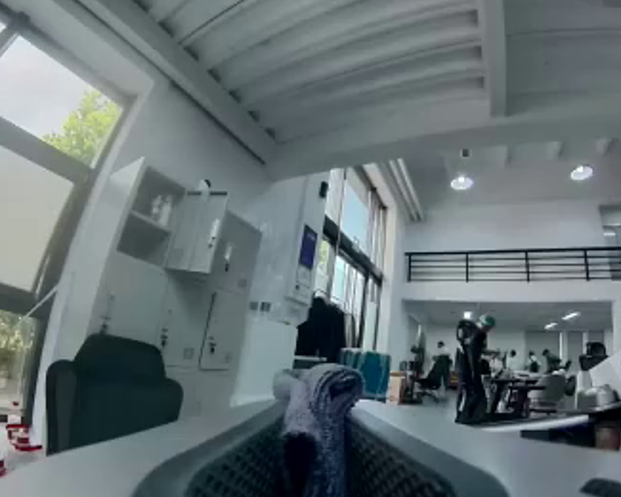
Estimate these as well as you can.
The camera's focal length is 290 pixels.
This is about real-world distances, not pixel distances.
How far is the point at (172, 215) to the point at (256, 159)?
1.34 meters
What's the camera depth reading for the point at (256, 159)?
2.60 meters
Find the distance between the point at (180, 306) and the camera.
1.35 meters
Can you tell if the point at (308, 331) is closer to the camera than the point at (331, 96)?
no
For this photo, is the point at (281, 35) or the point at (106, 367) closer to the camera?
the point at (106, 367)
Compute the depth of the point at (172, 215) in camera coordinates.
1.45 meters
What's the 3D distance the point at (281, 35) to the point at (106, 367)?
2.05 meters
